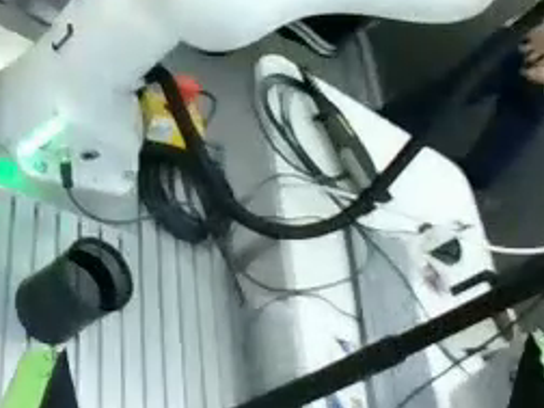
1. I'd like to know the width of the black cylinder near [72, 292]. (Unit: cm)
My estimate is 6.4 cm.
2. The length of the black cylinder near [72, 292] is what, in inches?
4.2 in.
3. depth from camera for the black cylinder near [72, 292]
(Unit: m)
Approximately 0.636 m.
